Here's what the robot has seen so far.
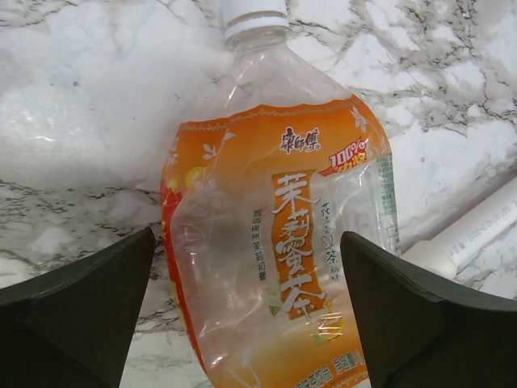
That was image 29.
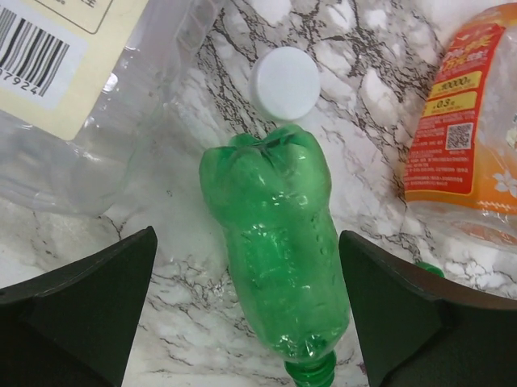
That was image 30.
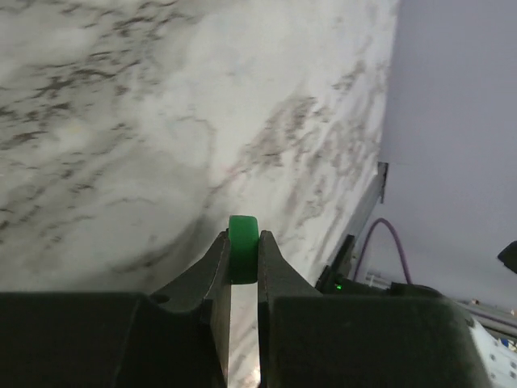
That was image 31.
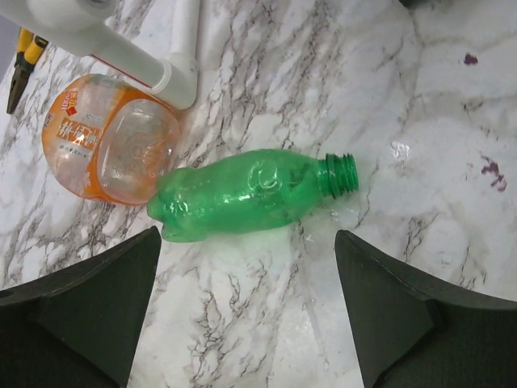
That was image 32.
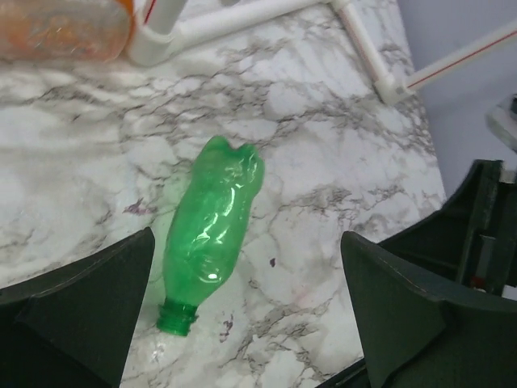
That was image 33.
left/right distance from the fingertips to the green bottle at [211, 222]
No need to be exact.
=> Close to 3 cm left.
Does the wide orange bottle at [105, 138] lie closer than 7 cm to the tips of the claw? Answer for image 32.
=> no
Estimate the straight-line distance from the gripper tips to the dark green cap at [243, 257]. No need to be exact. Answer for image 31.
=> Around 2 cm to the dark green cap at [243, 257].
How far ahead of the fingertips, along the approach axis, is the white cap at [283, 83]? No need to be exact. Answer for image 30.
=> About 8 cm.
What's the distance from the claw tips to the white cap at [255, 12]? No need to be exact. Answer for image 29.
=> Close to 11 cm.
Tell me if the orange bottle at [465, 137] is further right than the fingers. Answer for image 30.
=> yes
